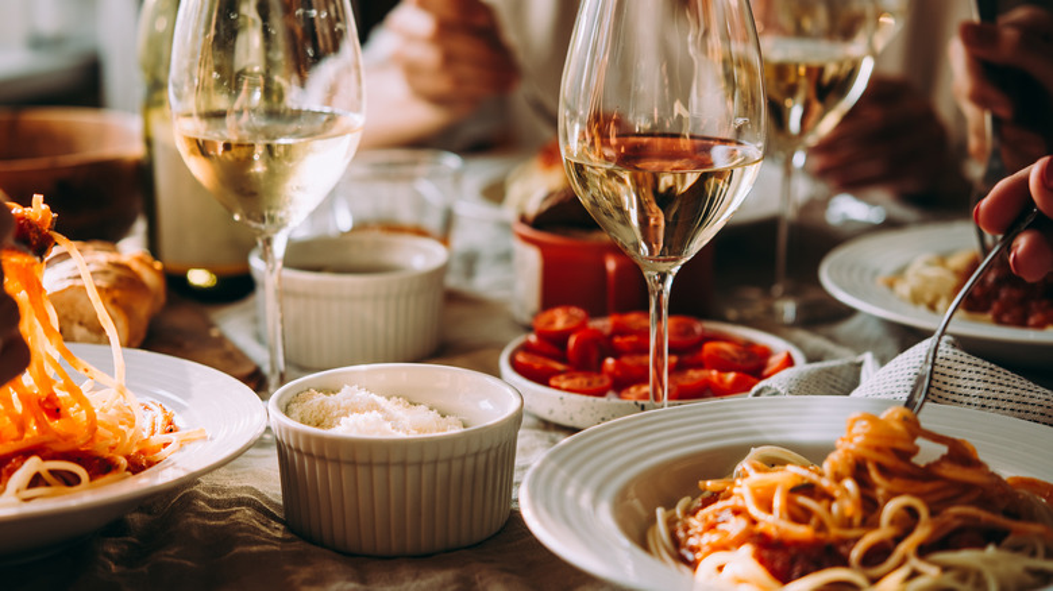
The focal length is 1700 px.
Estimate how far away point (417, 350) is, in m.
0.930
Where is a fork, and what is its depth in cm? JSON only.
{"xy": [955, 304], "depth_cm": 68.7}
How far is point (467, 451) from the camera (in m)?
0.673
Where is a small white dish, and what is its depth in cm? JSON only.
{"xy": [612, 405], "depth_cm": 78.4}
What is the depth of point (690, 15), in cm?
69.4
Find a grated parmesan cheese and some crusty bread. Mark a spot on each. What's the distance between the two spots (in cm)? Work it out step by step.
Grated parmesan cheese: at (367, 413), depth ≈ 69.2 cm
Crusty bread: at (114, 288), depth ≈ 88.0 cm
Difference across the image ≈ 15.8 cm
Depth difference = 88.0 - 69.2 = 18.8 cm
Straight-line distance = √(difference across the image² + depth difference²) = √(15.8² + 18.8²) = 24.6 cm
